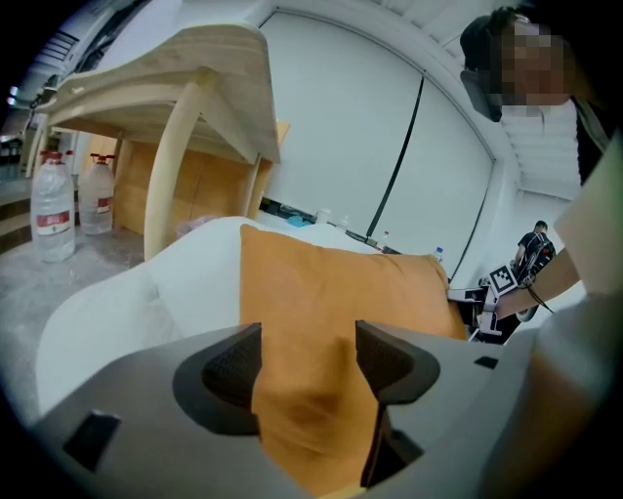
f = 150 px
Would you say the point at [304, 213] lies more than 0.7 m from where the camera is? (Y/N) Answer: Y
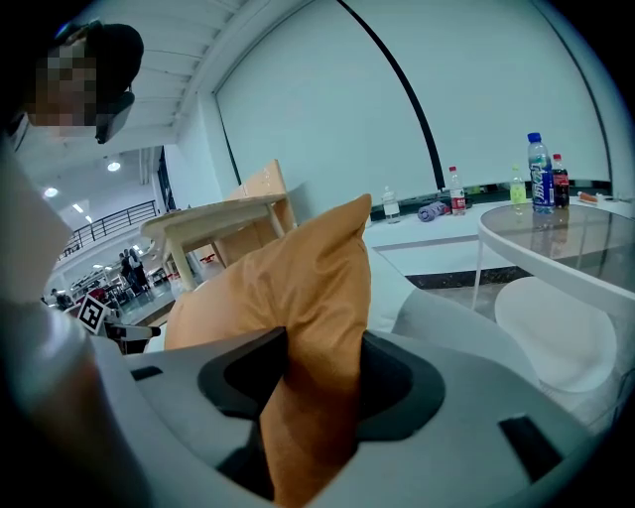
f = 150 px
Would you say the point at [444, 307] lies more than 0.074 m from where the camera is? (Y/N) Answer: Y
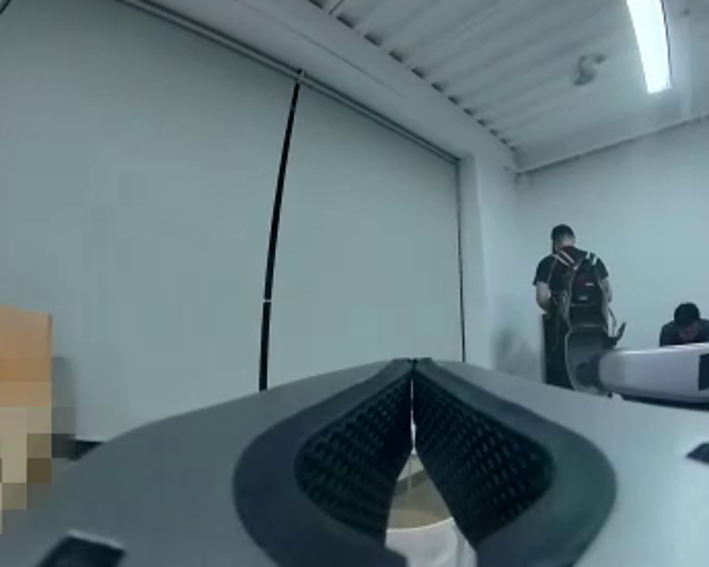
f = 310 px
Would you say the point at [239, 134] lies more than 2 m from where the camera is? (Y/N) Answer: N
